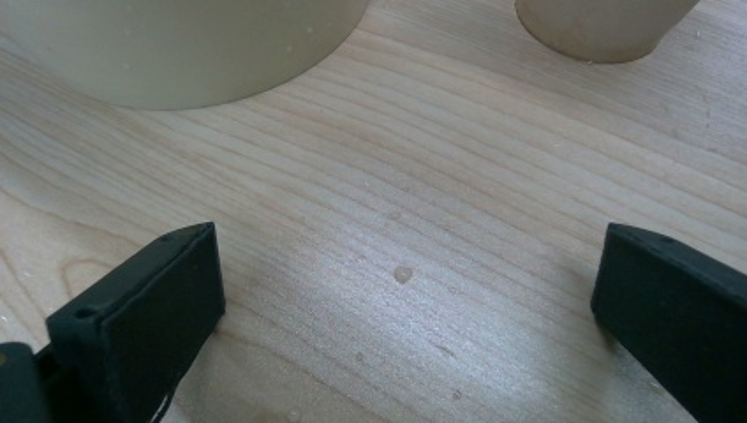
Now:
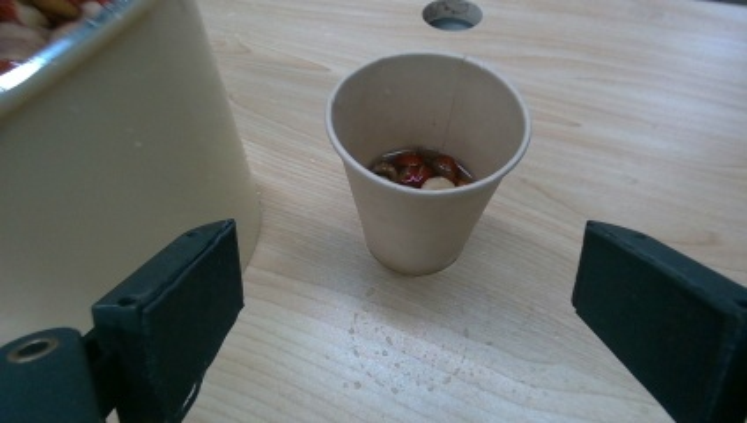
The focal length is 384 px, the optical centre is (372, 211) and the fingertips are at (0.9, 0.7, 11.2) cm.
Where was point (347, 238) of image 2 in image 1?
[494, 14]
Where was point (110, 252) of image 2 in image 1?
out of view
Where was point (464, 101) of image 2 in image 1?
out of view
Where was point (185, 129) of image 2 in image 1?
out of view
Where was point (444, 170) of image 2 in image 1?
out of view
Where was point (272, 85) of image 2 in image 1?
out of view
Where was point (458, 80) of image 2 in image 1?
out of view
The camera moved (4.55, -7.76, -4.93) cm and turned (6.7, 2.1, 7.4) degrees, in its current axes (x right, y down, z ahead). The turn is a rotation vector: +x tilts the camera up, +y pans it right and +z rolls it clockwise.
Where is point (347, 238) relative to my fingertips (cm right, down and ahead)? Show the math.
Same point in image 1: (494, 14)
Lens distortion: small
Without the rotation = (494, 14) rotated by (-6.7, -2.1, -7.4) degrees = (451, 57)
Parallax in y = 57 - 238 = -181 px
Pixels from centre = 57 - 211 = -154 px
Depth = (focal length · move down - pixels from centre · move ahead) / parallax = (384 · (-7.76) - (-154) · (-4.93)) / (-181) = (-2979.84 - 759.22) / (-181) = -3739.06 / (-181) = 20.7 cm
Right of the camera = (x - centre x) · depth / focal length = (347 - 372) · 20.7 / 384 = -1.3 cm
Down from the camera = (y - centre y) · depth / focal length = (238 - 211) · 20.7 / 384 = 1.5 cm
Offset = (right, down, depth) - fingertips = (-1.3, 1.5, 20.7) - (0.9, 0.7, 11.2) = (-2.2, 0.8, 9.5) cm
Between the fingers? no
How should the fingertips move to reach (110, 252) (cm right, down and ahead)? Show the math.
Same point in image 1: out of view, so can't triangulate
Depth by eye ≈ 12.5 cm
Right of the camera = (x - centre x) · depth / focal length = (110 - 372) · 12.5 / 384 = -8.5 cm
Down from the camera = (y - centre y) · depth / focal length = (252 - 211) · 12.5 / 384 = 1.3 cm
Offset = (right, down, depth) - fingertips = (-8.5, 1.3, 12.5) - (0.9, 0.7, 11.2) = (-9.4, 0.6, 1.3) cm
Between the fingers? no
